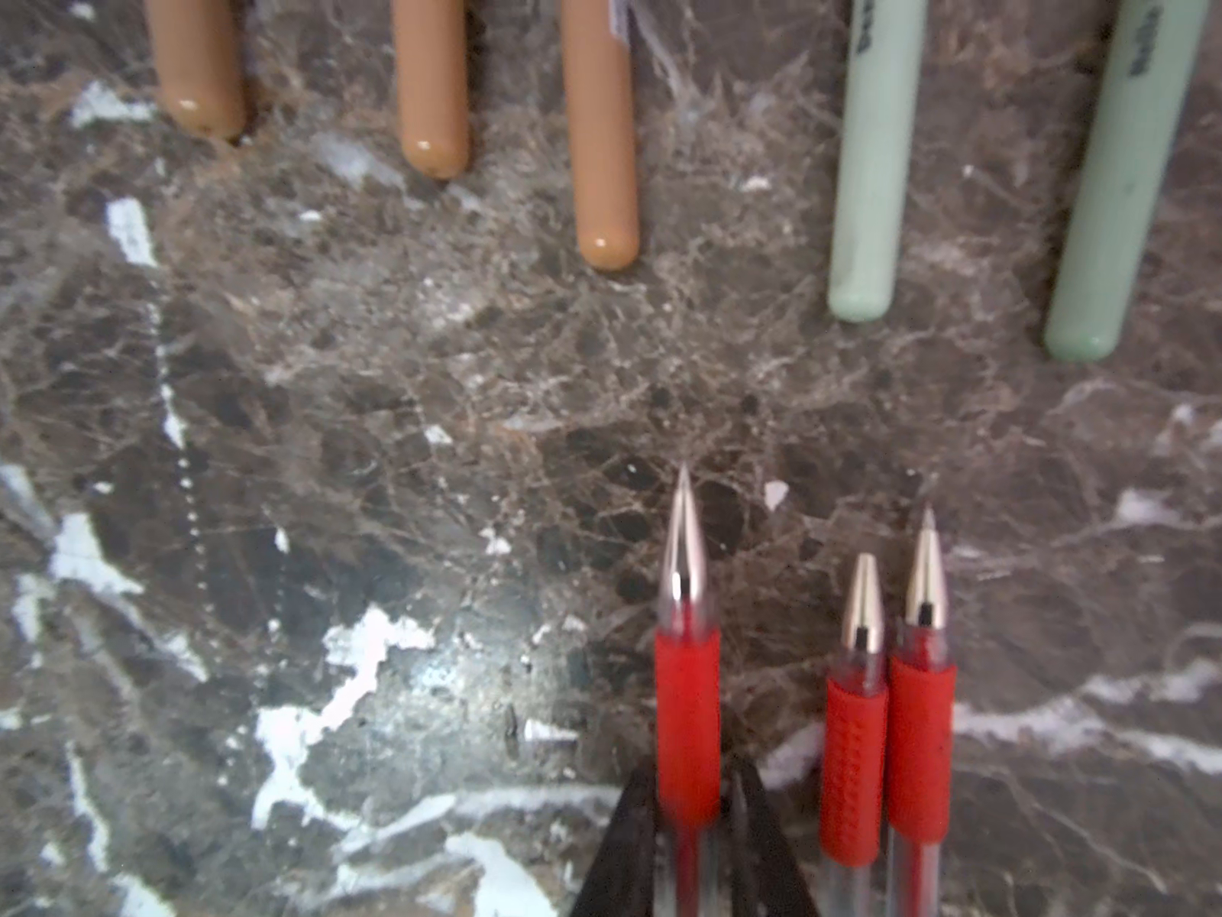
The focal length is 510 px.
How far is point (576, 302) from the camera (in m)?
0.091
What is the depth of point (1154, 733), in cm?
9.8
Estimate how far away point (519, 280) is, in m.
0.091
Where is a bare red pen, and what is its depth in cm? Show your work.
Pixel: (687, 641)
Edge pixels: (656, 691), (718, 691)
Apparent size = 718 − 656 = 62 px
True size ≈ 1.0 cm
Distance = focal length × true size ÷ apparent size = 510 × 1.0 ÷ 62 = 8.2 cm
